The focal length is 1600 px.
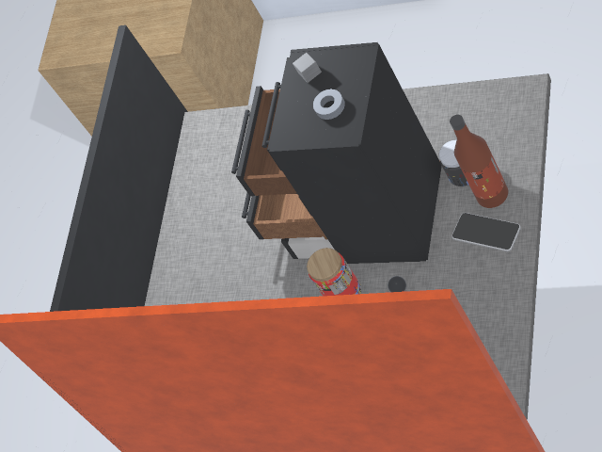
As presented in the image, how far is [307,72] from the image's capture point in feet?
11.107

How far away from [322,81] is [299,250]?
0.499 meters

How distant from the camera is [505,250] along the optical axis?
11.719ft

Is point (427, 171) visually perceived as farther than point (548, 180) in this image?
No

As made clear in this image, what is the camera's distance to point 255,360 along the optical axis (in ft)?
10.536

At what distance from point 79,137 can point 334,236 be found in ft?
7.055

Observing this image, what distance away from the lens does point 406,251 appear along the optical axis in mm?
3618

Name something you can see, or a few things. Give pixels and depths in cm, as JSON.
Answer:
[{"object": "ball", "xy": [397, 284], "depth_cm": 358.8}, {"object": "phone", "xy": [486, 232], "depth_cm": 361.3}]

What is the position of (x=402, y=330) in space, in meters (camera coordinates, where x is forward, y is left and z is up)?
(3.011, -0.191, -0.198)

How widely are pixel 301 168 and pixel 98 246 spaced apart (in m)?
0.577

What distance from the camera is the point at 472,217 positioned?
11.970ft

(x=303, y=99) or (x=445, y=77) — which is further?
(x=445, y=77)

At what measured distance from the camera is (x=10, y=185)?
5563 mm

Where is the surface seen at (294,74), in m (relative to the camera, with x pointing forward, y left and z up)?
(3.432, 0.013, 0.325)

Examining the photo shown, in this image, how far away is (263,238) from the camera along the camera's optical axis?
145.93 inches

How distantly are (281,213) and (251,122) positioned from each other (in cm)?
27.8

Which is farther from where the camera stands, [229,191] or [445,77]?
[445,77]

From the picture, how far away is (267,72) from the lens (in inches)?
212.90
